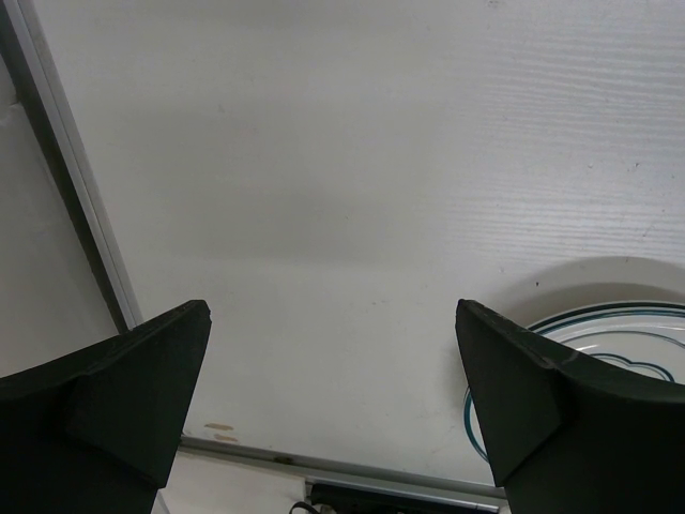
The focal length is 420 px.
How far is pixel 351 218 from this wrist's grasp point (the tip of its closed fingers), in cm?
12.9

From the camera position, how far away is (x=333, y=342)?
1.094 feet

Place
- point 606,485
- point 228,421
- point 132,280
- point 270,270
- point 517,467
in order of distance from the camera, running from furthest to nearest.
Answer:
point 228,421 → point 132,280 → point 270,270 → point 517,467 → point 606,485

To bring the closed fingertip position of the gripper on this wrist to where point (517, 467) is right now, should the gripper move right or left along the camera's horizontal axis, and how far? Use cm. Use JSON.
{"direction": "right", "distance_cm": 4.7}

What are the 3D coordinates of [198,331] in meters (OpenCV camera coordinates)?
(-0.050, 0.023, 0.142)

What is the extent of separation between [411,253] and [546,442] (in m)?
0.197

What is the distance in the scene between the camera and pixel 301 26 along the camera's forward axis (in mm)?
214

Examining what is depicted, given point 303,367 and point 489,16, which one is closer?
point 489,16

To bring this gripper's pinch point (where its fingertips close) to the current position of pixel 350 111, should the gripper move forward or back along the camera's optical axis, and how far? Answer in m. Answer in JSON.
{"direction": "forward", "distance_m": 0.083}

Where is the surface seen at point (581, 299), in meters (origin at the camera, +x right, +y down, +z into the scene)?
(0.155, 0.024, 0.273)

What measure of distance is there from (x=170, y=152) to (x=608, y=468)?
0.897 feet

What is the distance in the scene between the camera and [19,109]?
1.049 ft

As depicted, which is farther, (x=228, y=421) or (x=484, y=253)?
(x=228, y=421)

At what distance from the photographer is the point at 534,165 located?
23.2 centimetres

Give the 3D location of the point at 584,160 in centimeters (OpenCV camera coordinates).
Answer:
(13.0, -5.6, 22.5)

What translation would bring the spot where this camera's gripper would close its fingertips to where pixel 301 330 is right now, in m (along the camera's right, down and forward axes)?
(-0.029, 0.037, 0.183)

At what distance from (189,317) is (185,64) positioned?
168 millimetres

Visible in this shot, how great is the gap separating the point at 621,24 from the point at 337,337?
10.07 inches

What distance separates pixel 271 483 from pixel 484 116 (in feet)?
1.420

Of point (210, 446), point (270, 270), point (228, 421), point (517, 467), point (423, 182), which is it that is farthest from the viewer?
point (210, 446)

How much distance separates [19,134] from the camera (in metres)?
0.324

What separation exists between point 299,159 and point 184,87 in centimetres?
7.7

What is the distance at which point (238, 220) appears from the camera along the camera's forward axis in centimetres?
28.6

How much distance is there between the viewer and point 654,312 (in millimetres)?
257

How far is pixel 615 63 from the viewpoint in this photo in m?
0.199

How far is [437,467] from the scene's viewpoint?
15.77 inches

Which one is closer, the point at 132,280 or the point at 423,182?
the point at 423,182
